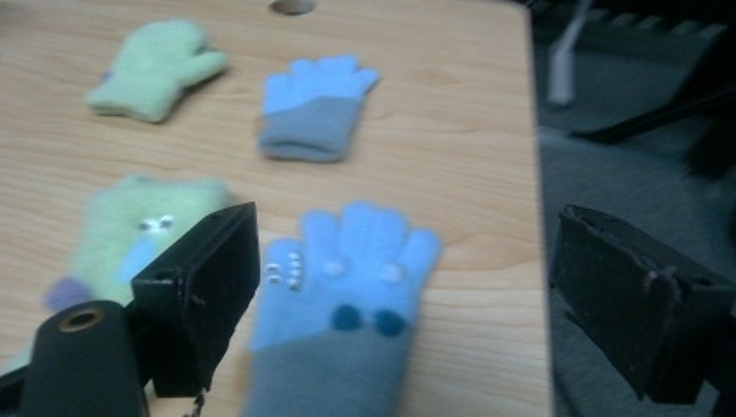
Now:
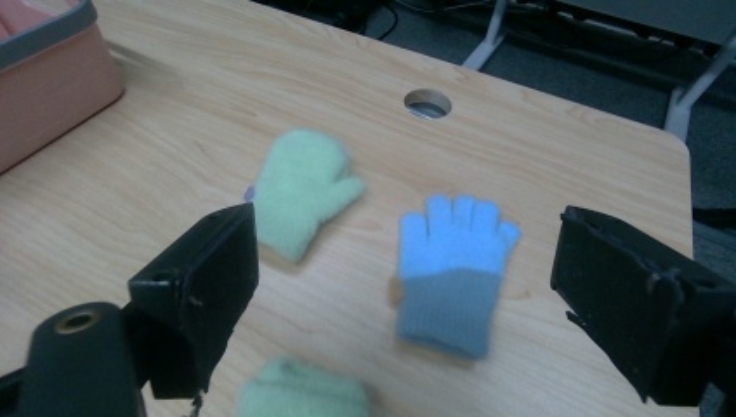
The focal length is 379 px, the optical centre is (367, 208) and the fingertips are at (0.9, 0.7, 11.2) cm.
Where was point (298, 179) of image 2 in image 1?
[156, 55]
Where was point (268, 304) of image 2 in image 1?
[130, 157]
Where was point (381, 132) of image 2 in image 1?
[247, 29]
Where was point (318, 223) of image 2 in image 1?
[179, 86]
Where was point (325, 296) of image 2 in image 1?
[192, 143]
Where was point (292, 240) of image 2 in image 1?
[149, 98]
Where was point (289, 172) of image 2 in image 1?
[146, 52]
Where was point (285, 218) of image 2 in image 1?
[141, 83]
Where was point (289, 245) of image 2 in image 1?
[146, 102]
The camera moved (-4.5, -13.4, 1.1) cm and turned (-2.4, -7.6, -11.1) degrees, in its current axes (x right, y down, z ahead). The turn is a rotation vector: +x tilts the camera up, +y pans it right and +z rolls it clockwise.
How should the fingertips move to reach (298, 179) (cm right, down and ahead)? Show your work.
In image 1: (156, 55)
Lens distortion: small
Without the rotation = (156, 55) rotated by (2.4, 7.6, 11.1) degrees = (247, 14)
Shift in y = 14 - 179 = -165 px
Pixels from centre = 14 - 208 = -194 px
Depth = (focal length · move down - pixels from centre · move ahead) / shift = (379 · (-13.4) - (-194) · 1.1) / (-165) = (-5078.6 - (-213.4)) / (-165) = -4865.2 / (-165) = 29.5 cm
Right of the camera = (x - centre x) · depth / focal length = (298 - 367) · 29.5 / 379 = -5.4 cm
Down from the camera = (y - centre y) · depth / focal length = (179 - 208) · 29.5 / 379 = -2.3 cm
From the fingertips = (right, down, depth) - fingertips = (-5.4, -2.3, 29.5) - (0.9, 0.7, 11.2) = (-6.3, -3.0, 18.3) cm
Between the fingers? no
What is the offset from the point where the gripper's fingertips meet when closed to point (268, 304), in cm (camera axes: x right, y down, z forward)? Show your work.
In image 1: (130, 157)
Lens distortion: small
Without the rotation = (130, 157) rotated by (2.4, 7.6, 11.1) degrees = (207, 107)
Shift in y = 107 - 304 = -197 px
Pixels from centre = 107 - 208 = -101 px
Depth = (focal length · move down - pixels from centre · move ahead) / shift = (379 · (-13.4) - (-101) · 1.1) / (-197) = (-5078.6 - (-111.1)) / (-197) = -4967.5 / (-197) = 25.2 cm
Right of the camera = (x - centre x) · depth / focal length = (268 - 367) · 25.2 / 379 = -6.6 cm
Down from the camera = (y - centre y) · depth / focal length = (304 - 208) · 25.2 / 379 = 6.4 cm
From the fingertips = (right, down, depth) - fingertips = (-6.6, 6.4, 25.2) - (0.9, 0.7, 11.2) = (-7.5, 5.7, 14.0) cm
Between the fingers? no
